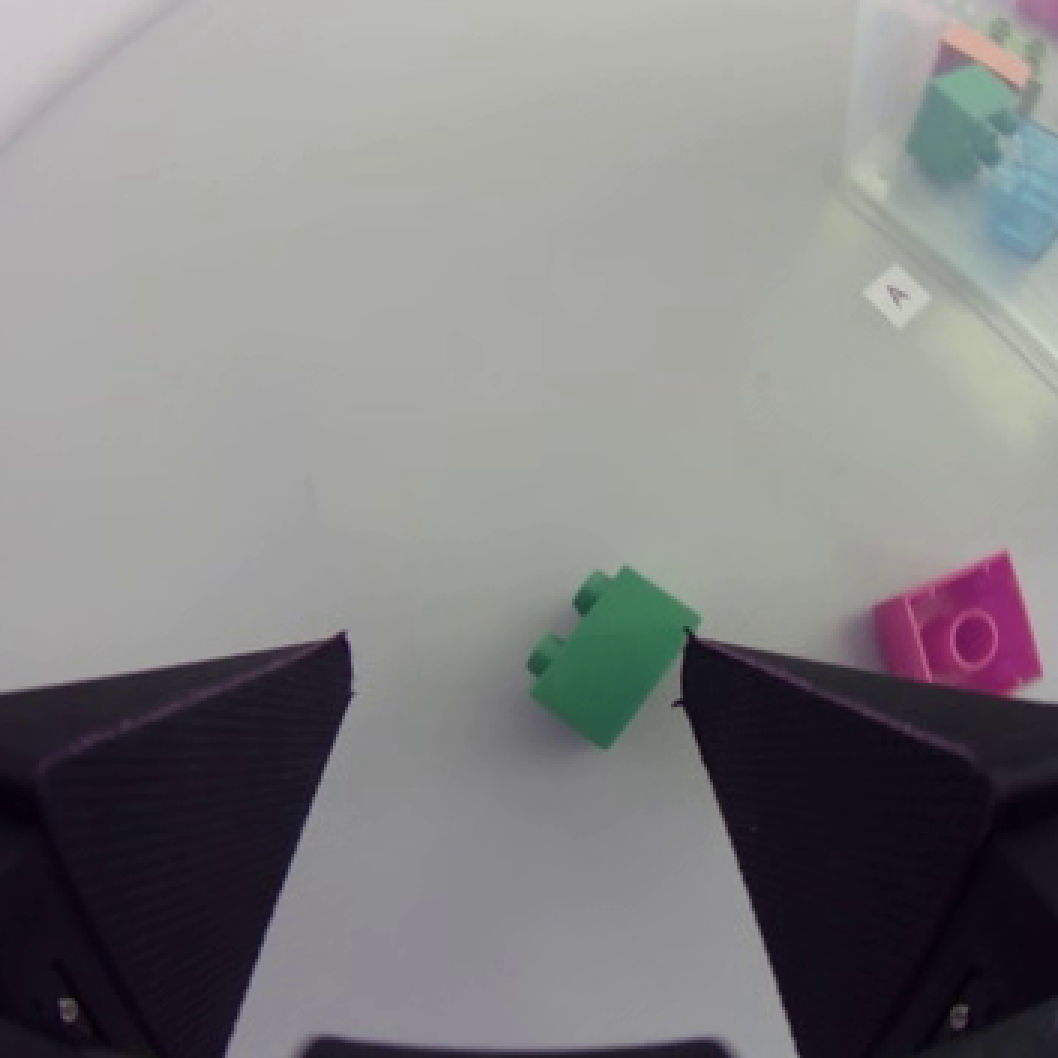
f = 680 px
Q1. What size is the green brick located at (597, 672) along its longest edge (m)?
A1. 0.031

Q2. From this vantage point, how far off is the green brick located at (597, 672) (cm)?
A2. 12.6

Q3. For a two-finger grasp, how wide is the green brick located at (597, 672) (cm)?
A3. 1.9

